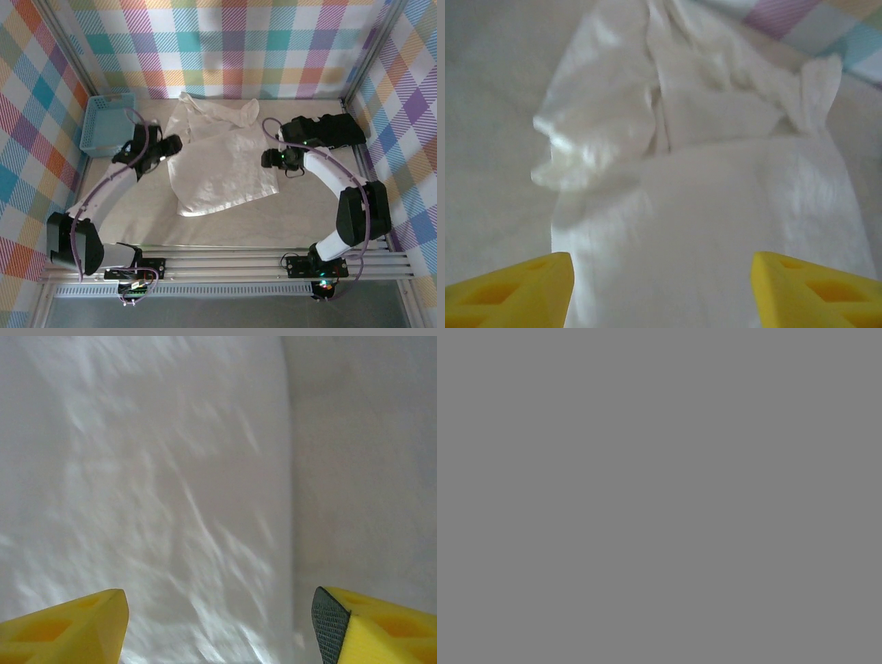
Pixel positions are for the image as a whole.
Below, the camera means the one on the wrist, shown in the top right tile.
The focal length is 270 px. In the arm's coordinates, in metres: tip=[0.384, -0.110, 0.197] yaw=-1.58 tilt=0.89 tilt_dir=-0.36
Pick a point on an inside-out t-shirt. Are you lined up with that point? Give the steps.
Inside-out t-shirt: pixel (718, 212)
Where the gripper would land, going straight down: (585, 267)
Error right in the image ≈ 0.150 m
Error up in the image ≈ 0.060 m
Image right, in the arm's axes = (cos(yaw), sin(yaw)) = (cos(-1.58), sin(-1.58)) = (-0.009, -1.000)
Image up, in the arm's axes = (-sin(yaw), cos(yaw)) = (1.000, -0.009)
Move = error right × image right + error up × image up = 0.150 × (-0.009, -1.000) + 0.060 × (1.000, -0.009) = (0.059, -0.151) m
Goal = tip + move = (0.384, -0.110) + (0.059, -0.151) = (0.443, -0.261) m
Distance to move = √(0.059² + (-0.151)²) = 0.162 m
Lined up (within 0.02 m)? 0.162 ≥ 0.02, so no
